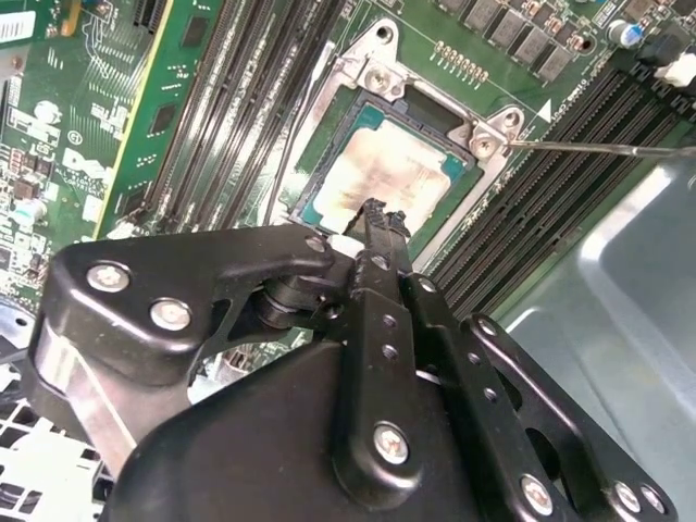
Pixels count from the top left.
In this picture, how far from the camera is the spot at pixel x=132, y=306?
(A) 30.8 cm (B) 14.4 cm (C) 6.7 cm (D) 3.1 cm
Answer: C
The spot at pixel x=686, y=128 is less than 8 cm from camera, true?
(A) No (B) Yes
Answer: A
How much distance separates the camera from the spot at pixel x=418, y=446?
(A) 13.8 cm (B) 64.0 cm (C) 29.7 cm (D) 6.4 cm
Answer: D
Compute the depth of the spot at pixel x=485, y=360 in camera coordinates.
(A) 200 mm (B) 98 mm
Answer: B
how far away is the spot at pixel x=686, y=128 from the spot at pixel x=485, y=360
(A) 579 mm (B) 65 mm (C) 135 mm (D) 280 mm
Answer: C
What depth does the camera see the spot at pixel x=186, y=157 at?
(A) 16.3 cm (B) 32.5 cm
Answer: A
